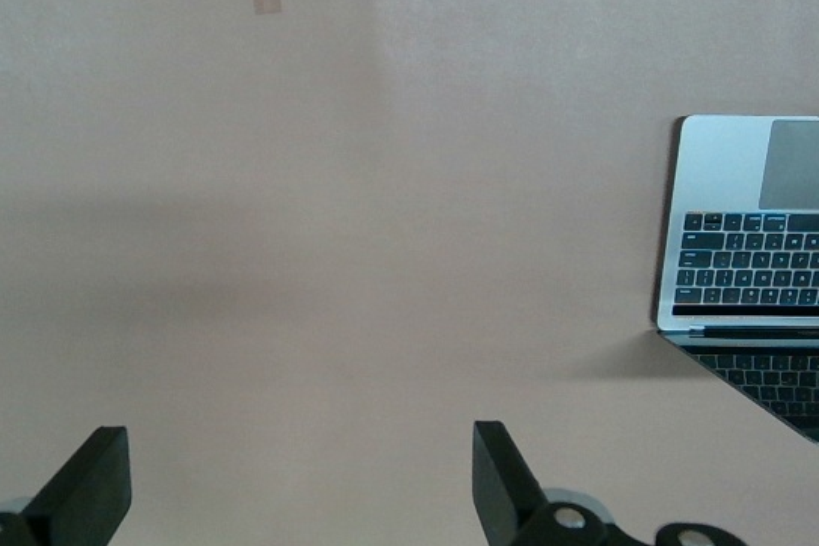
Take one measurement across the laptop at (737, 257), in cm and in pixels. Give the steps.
Real size ≈ 24.4 cm
Edge pixels: (737, 116), (737, 388)
Size in pixels = 388 − 116 = 272 px
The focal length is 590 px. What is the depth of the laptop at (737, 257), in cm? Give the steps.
Distance = focal length × real size ÷ size in pixels = 590 × 24.4 ÷ 272 = 52.9 cm
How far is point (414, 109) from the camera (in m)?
0.537
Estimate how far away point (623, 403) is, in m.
0.595
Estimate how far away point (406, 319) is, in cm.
57.7
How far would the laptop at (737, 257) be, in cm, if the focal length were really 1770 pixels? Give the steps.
Distance = focal length × real size ÷ size in pixels = 1770 × 24.4 ÷ 272 = 158.8 cm
